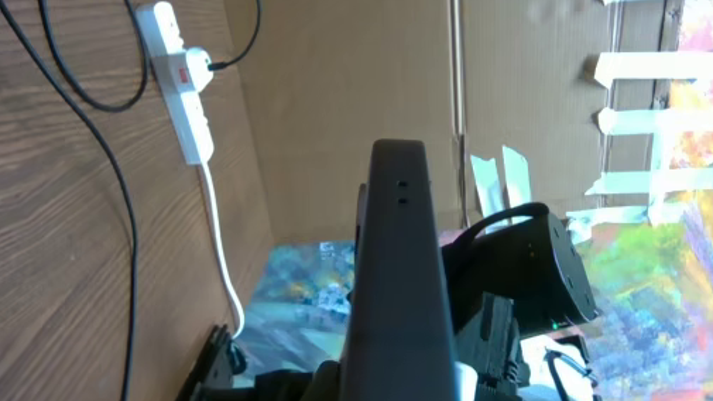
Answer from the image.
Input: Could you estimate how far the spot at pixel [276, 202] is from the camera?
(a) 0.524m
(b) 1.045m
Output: b
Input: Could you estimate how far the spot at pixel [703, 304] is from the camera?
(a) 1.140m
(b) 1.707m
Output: a
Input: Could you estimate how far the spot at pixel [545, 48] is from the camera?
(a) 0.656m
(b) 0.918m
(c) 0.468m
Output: b
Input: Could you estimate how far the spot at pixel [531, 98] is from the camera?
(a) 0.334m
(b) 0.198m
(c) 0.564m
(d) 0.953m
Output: d
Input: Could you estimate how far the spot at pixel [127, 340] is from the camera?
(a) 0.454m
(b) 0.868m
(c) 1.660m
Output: a
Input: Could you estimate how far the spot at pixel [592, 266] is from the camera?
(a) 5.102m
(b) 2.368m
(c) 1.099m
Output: c
